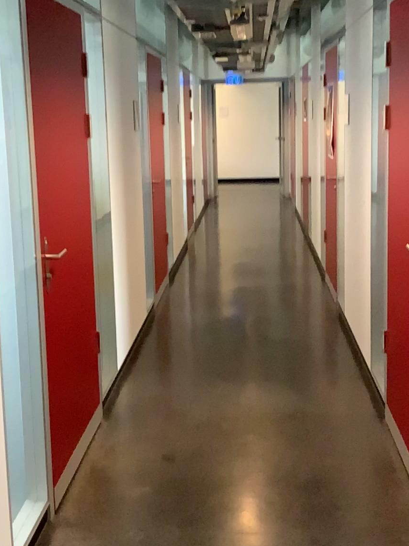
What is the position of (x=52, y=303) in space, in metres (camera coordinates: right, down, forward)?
(-0.62, 0.12, 3.13)

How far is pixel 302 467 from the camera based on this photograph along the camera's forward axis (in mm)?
3526

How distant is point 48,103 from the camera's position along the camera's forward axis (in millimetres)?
3109

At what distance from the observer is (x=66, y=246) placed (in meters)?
3.33

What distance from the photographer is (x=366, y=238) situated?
4374 mm

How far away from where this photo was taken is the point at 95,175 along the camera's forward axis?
13.2 feet

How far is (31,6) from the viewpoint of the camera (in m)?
2.93

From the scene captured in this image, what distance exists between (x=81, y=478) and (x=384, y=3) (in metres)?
2.71

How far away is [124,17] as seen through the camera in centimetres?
465

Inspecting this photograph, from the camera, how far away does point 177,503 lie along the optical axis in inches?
128

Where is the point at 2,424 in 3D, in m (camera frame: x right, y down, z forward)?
(-0.70, 0.52, 2.67)

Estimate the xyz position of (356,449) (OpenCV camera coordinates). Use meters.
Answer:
(0.72, 0.83, 3.68)

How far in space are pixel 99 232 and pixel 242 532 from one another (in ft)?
5.77

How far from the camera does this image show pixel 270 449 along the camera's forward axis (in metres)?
3.72
